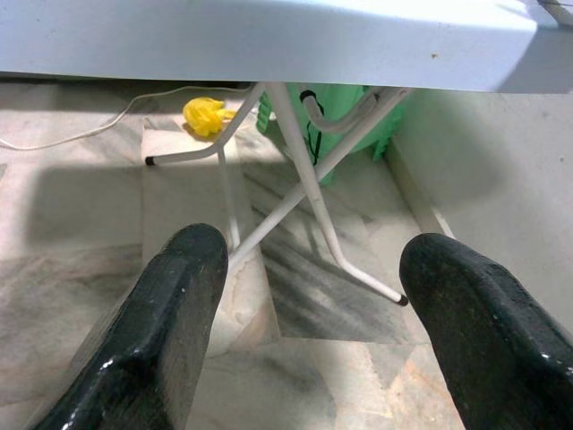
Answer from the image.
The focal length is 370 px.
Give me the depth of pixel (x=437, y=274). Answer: Approximately 8.5 centimeters
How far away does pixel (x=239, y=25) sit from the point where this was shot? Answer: Approximately 16.5 centimeters
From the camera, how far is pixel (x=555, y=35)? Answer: Approximately 21.1 centimeters
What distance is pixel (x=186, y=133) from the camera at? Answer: Approximately 117.2 centimeters
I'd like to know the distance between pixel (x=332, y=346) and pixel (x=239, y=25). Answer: Approximately 78.7 centimeters
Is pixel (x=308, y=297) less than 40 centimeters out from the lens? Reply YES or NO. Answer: NO
